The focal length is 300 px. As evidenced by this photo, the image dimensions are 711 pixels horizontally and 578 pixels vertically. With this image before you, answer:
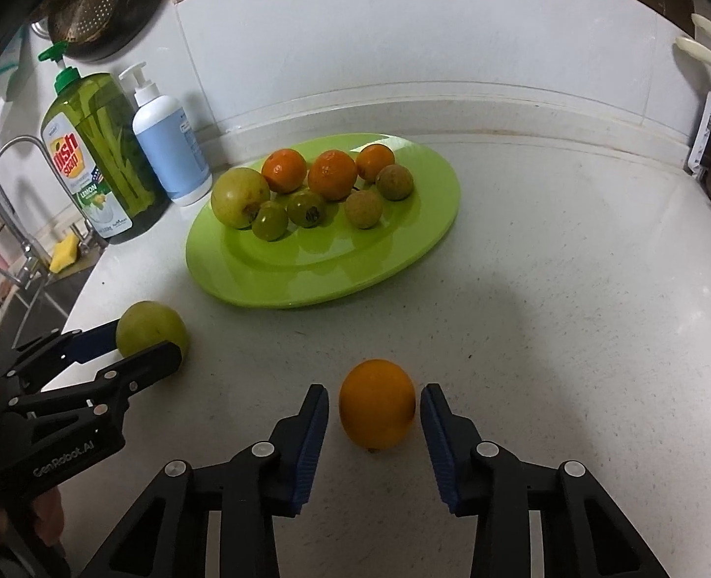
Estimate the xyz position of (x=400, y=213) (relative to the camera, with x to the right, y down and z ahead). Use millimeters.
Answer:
(31, -54, 209)

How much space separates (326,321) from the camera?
173 mm

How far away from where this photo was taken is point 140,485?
0.120 m

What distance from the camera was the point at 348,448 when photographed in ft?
0.411

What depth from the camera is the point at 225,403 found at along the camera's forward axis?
15.0 centimetres

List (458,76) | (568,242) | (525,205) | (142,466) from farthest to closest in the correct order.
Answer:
(458,76), (525,205), (568,242), (142,466)

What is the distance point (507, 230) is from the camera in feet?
0.641

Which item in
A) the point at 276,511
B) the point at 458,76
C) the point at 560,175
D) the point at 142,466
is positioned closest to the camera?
the point at 276,511

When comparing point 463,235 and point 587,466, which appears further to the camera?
point 463,235

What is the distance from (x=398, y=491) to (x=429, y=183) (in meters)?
0.203

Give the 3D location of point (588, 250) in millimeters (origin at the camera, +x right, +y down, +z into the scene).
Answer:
(168, -31, 172)

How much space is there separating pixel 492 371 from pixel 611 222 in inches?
7.41

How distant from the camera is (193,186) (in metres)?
0.296

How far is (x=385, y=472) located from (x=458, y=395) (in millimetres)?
50

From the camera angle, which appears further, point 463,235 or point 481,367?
point 463,235

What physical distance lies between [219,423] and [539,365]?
174 millimetres

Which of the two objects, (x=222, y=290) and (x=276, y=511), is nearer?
(x=276, y=511)

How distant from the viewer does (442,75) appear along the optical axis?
0.268m

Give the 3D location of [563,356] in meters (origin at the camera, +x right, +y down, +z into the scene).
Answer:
(0.110, 0.035, 0.131)

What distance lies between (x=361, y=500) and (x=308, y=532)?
3.0 cm

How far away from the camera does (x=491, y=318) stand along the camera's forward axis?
0.507ft

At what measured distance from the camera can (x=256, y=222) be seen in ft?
0.682

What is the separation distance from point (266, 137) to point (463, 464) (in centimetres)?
37.4
